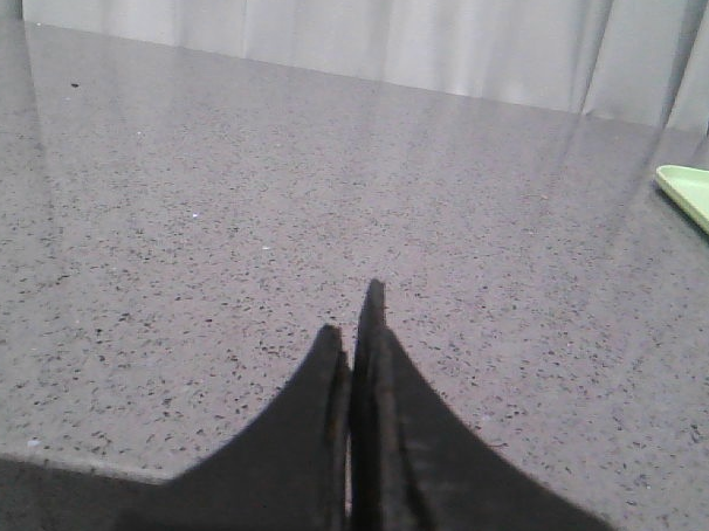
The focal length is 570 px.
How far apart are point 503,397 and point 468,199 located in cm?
20.9

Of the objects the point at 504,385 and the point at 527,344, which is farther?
the point at 527,344

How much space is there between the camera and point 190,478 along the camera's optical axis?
66 mm

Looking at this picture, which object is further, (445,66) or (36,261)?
(445,66)

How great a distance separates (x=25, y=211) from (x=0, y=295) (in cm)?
8.2

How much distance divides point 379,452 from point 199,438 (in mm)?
128

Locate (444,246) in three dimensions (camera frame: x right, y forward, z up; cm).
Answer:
(5.4, 34.2, 1.2)

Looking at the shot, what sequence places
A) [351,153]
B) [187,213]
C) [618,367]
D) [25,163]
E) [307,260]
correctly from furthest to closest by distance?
1. [351,153]
2. [25,163]
3. [187,213]
4. [307,260]
5. [618,367]

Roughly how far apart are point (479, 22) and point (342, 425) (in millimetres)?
700

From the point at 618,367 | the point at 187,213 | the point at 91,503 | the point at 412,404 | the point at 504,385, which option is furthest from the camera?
the point at 187,213

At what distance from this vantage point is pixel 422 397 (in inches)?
3.55

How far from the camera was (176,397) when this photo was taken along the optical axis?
20.9 cm

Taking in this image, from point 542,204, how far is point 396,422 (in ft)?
1.228

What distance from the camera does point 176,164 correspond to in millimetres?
397

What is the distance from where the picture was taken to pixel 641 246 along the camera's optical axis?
0.381 meters

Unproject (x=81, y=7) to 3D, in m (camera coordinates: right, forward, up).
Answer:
(-0.350, 0.731, 0.331)

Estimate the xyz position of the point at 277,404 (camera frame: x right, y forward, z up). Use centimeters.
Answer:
(-1.1, 8.7, -2.1)

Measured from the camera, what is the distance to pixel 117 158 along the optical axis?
391mm

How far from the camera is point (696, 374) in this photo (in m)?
0.263

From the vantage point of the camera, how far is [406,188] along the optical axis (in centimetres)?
41.6

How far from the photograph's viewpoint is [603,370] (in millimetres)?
257

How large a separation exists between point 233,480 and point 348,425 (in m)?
0.046

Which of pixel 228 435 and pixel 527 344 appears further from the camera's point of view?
pixel 527 344
